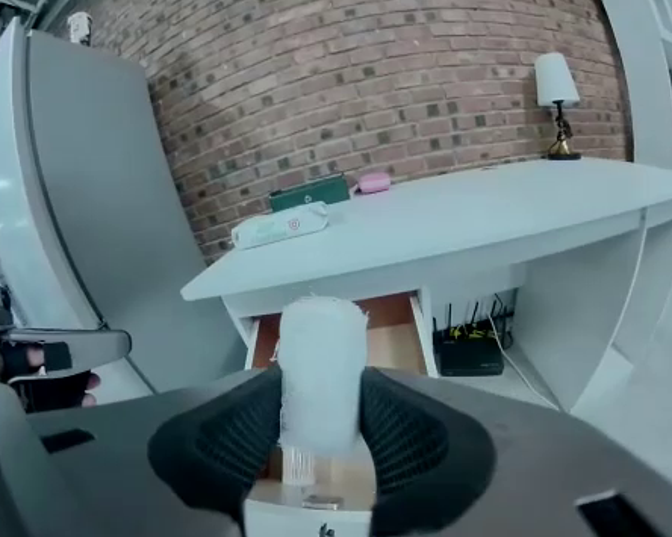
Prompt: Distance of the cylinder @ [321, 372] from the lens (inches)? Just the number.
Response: 4.0

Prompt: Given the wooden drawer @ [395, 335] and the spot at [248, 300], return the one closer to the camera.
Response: spot at [248, 300]

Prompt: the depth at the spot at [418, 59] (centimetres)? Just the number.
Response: 60.9

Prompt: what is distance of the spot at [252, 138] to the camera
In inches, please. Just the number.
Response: 29.2

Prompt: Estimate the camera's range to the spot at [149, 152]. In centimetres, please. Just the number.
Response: 61.6

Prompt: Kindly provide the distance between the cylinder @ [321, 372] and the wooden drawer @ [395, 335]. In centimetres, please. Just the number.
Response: 38.1

